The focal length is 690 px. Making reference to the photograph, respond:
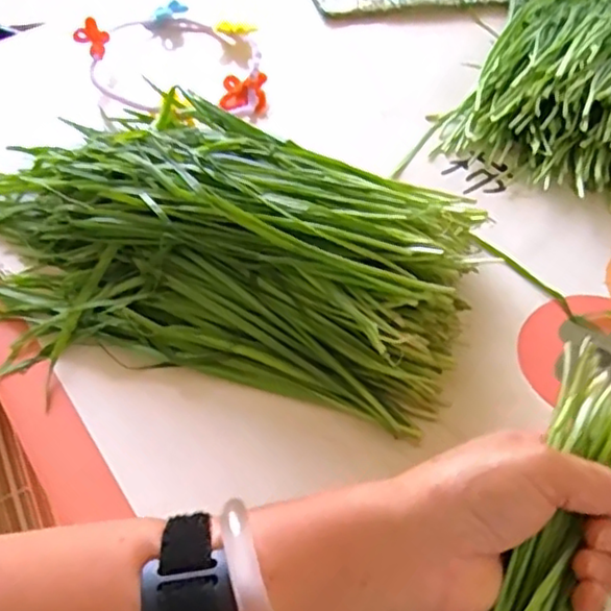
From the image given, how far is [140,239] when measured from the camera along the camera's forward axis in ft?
1.432

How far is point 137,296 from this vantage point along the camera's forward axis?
43.0cm

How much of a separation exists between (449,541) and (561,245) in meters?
0.275

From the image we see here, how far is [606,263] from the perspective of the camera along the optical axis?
47.9cm

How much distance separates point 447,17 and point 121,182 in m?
0.414

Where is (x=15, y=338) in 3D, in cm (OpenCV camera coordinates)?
(-18.3, 2.1, 43.3)

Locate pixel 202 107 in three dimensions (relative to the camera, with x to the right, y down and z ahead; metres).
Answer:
(-0.073, -0.141, 0.487)

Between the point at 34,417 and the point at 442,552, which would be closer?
the point at 442,552

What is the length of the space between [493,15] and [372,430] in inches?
19.42

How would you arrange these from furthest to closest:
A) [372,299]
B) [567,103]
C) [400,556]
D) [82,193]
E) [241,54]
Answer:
1. [241,54]
2. [567,103]
3. [82,193]
4. [372,299]
5. [400,556]

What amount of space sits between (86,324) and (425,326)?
8.10 inches

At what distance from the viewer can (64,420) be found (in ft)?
1.323

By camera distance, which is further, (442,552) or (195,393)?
(195,393)

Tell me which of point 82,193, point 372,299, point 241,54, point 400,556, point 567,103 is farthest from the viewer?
point 241,54

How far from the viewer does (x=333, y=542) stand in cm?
27.6

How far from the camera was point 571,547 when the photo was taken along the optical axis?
12.03 inches

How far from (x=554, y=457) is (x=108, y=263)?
0.942 feet

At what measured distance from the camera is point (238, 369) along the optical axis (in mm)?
414

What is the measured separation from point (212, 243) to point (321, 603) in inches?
8.84

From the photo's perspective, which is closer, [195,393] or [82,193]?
[195,393]

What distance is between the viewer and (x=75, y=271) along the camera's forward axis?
44.5 centimetres

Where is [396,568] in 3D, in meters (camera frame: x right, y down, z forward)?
(0.035, 0.102, 0.278)

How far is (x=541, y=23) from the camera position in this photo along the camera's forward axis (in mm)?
617
